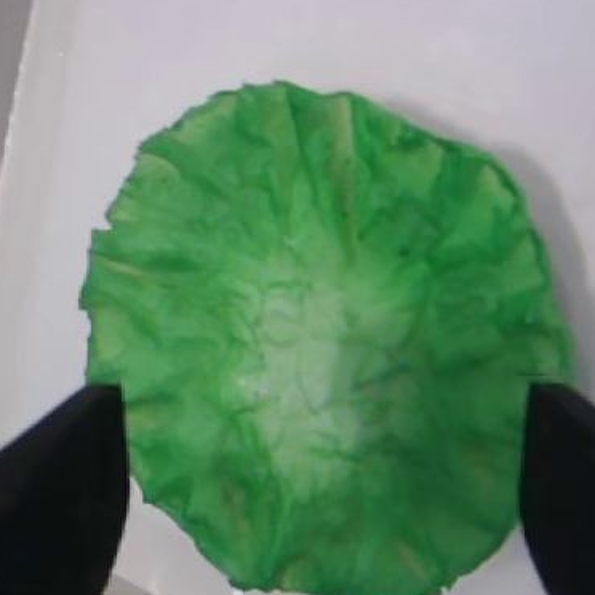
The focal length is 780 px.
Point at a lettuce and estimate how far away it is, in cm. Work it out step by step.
Pixel: (322, 403)
Endpoints: (229, 580), (402, 118)
Apparent size = √((402 - 229)² + (580 - 118)²) = 493 px
Actual size ≈ 10.8 cm
Distance = focal length · actual size / apparent size = 780 · 10.8 / 493 = 17.1 cm
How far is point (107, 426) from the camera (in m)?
0.11
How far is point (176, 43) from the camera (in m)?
0.21
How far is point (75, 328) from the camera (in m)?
0.23
